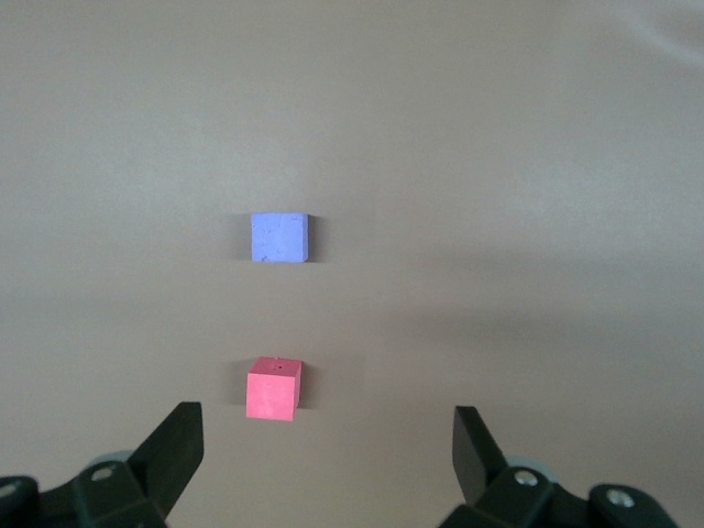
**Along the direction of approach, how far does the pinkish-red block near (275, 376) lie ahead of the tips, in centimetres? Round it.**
Close to 36 centimetres.

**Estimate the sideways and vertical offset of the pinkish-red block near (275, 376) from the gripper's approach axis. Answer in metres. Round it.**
To center the pinkish-red block near (275, 376) on the tool axis, the gripper moves 0.09 metres left and 0.11 metres down.

